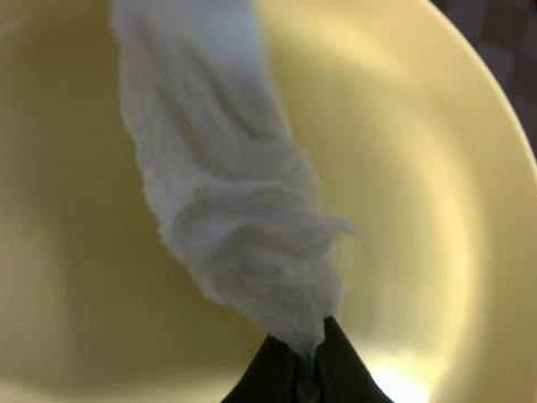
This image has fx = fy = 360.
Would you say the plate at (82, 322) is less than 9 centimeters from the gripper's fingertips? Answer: Yes.
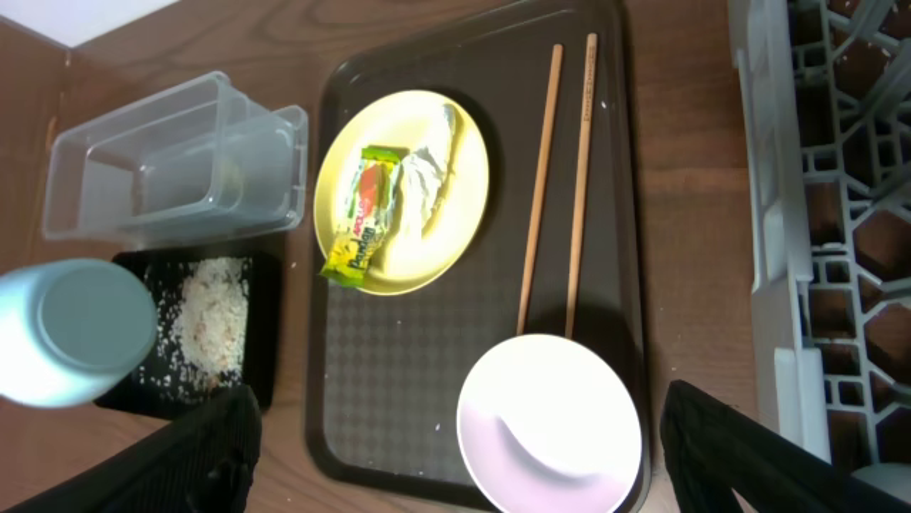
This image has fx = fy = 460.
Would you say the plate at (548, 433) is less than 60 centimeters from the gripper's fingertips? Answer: Yes.
